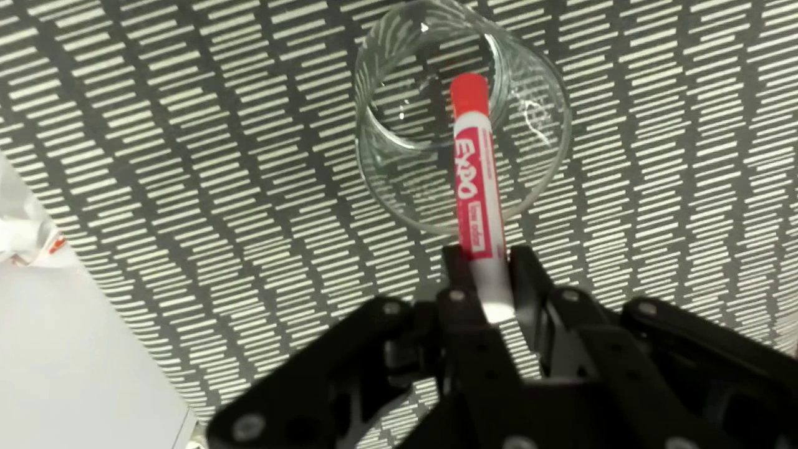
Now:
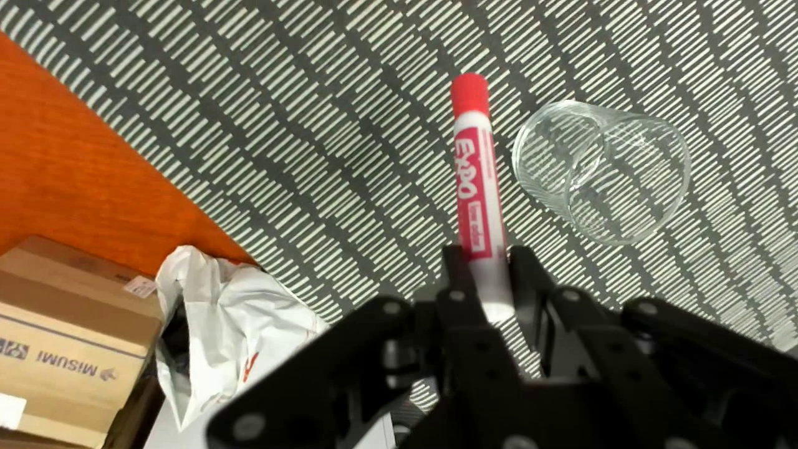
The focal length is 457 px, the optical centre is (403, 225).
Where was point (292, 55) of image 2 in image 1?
out of view
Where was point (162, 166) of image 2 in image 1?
out of view
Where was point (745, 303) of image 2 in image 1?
hidden
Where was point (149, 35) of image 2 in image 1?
out of view
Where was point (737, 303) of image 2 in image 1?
hidden
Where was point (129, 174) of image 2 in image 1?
out of view
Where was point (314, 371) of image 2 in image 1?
on the gripper
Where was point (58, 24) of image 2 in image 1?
out of view
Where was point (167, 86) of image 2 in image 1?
out of view
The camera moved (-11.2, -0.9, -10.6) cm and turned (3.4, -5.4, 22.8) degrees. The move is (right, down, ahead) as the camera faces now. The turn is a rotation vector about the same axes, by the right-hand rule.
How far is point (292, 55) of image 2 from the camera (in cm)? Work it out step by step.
Match in image 1: out of view, so can't triangulate
Estimated depth ≈ 29.4 cm
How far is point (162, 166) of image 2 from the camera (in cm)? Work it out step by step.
Match in image 1: out of view, so can't triangulate
Estimated depth ≈ 30.9 cm
